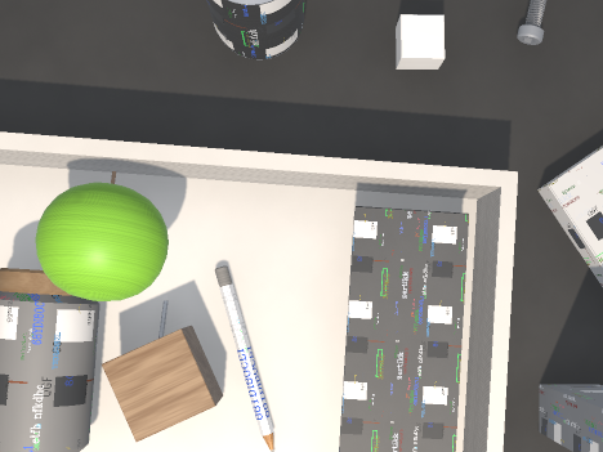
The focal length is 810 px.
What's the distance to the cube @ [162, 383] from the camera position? Estimated at 20.6 in.
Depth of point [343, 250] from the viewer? It's 23.2 in away.
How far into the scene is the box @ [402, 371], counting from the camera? I'd say 20.0 in.
